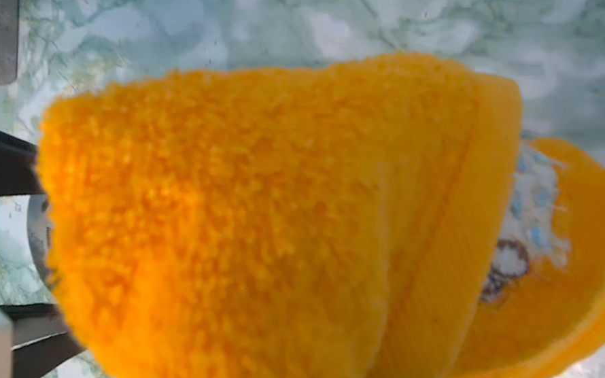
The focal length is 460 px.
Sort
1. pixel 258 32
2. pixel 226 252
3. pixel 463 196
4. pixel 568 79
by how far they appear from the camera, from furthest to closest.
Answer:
1. pixel 258 32
2. pixel 568 79
3. pixel 463 196
4. pixel 226 252

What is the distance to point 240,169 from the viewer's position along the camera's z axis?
0.061 metres

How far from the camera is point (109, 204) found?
2.37 inches

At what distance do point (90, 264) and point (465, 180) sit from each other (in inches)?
2.42

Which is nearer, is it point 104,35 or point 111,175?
point 111,175

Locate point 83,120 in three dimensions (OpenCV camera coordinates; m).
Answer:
(-0.031, -0.009, 0.062)

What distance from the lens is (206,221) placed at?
0.059 metres

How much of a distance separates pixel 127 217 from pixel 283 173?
0.022 m

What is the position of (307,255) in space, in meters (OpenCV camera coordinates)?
(0.000, 0.008, 0.061)

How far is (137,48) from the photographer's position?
27.0cm

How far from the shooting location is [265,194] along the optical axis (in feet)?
0.198

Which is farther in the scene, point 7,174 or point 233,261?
point 7,174

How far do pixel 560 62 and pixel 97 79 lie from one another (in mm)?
259

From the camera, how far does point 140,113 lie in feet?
0.208

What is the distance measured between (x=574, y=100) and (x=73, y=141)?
182 mm

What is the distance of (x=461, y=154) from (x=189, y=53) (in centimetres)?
20.7

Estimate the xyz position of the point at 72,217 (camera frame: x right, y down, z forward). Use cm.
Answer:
(-3.2, 0.4, 6.1)

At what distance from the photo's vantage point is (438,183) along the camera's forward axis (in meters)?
0.079

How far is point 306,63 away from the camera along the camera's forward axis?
0.224 m

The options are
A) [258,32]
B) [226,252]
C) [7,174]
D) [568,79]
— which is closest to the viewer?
[226,252]

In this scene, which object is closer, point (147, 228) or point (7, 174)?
point (147, 228)

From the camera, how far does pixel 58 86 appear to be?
30.8 cm
